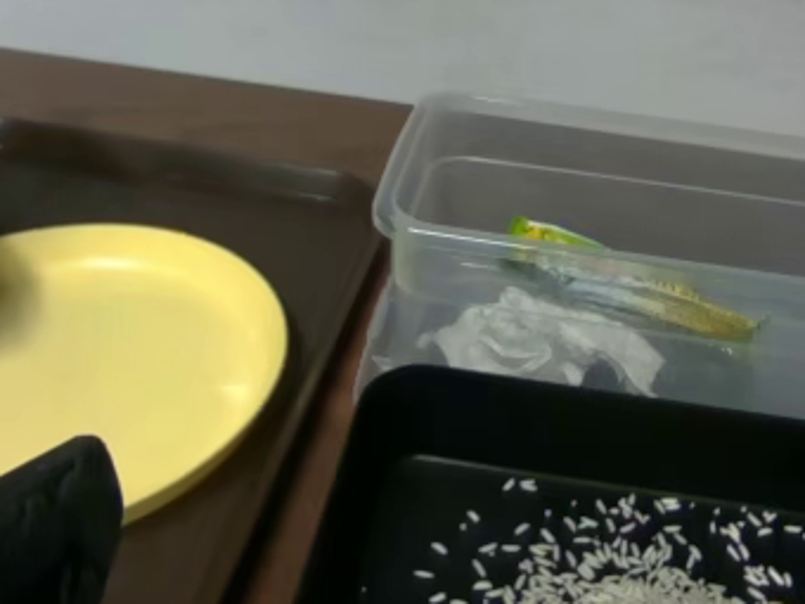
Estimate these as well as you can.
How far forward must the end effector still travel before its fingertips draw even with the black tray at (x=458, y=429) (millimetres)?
171 mm
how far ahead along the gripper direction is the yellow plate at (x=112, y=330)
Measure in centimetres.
22.5 cm
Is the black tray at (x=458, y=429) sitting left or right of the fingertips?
left
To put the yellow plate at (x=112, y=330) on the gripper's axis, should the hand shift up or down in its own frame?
down
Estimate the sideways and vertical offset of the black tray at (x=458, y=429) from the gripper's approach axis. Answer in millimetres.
left 10 mm; down 130 mm
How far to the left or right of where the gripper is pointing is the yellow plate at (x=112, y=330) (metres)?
left 0.170 m
